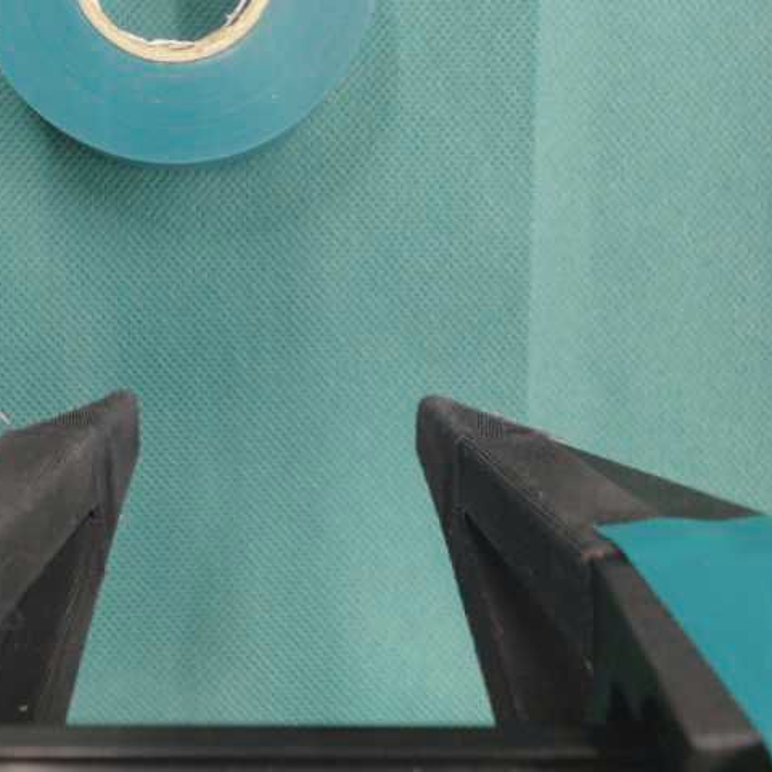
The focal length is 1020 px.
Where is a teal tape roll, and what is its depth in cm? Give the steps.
Position in the image: (201, 103)
Edges: (10, 82), (338, 82)
Apparent size = 338 - 10 = 328 px
Real size ≈ 5.6 cm
Depth = focal length × real size / apparent size = 1020 × 5.6 / 328 = 17.4 cm
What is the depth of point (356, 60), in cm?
19.4
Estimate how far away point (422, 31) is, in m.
0.194
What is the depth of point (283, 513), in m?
0.203
